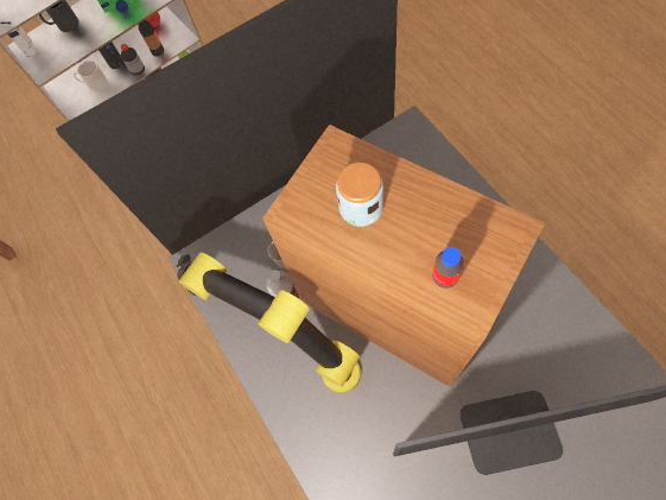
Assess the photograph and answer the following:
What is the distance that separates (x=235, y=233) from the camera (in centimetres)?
165.3

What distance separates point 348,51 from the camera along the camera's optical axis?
1.575m

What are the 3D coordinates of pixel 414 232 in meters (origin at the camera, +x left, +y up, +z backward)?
(-0.156, 0.034, -1.025)

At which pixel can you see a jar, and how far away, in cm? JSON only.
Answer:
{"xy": [360, 194], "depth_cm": 94.7}

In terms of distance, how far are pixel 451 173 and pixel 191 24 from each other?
4.632 feet

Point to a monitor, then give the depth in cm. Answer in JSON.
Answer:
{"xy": [531, 440], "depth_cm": 134.3}

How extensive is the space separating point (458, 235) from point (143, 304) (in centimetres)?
184.9

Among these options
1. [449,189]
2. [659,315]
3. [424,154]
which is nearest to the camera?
[449,189]

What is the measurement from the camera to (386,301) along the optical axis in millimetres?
1065

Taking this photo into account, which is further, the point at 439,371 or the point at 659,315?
the point at 659,315

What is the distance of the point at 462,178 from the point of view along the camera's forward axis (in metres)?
1.659

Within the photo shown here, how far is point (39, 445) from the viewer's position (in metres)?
2.254

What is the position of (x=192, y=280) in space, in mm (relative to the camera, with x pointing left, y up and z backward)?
(325, -72, -1240)

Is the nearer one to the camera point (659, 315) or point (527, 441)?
point (527, 441)

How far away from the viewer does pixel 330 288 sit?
1.224 m

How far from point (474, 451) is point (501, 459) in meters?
0.067

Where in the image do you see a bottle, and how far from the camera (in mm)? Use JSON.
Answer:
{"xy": [448, 267], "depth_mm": 904}

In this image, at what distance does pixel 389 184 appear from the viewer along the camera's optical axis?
1.070m

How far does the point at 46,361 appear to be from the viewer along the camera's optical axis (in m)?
2.397

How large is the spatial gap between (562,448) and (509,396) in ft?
0.549
